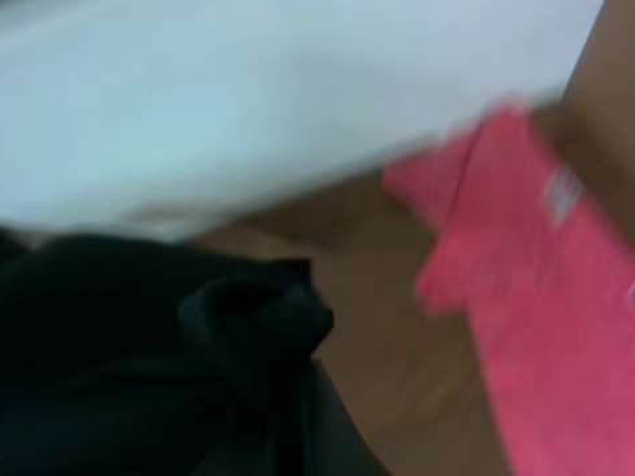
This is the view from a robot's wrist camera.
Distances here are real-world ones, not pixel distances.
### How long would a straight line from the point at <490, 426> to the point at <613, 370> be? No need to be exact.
0.14 m

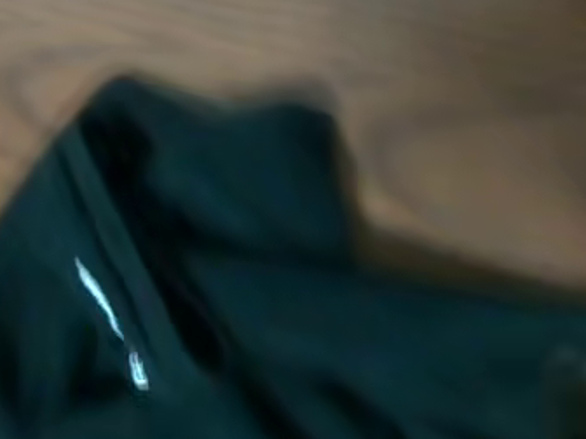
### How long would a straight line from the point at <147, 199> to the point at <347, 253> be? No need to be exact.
0.10 m

